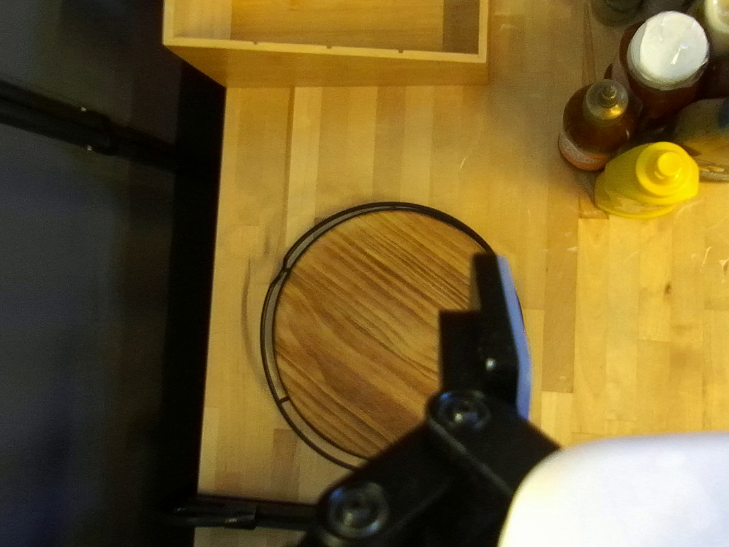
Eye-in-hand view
Query: If the image centre were the origin and the x-axis pointed right, would the yellow bottle near (648, 179)'s x value be negative or positive?
Result: Positive.
Query: To protect a centred gripper from the yellow bottle near (648, 179), on which side should a bumper pad go, right or left?
Result: Right.
Query: Cropping away the upper part of the picture bit by bit, which of the white cap near (670, 41) or the yellow bottle near (648, 179) is the last to remain?
Result: The yellow bottle.
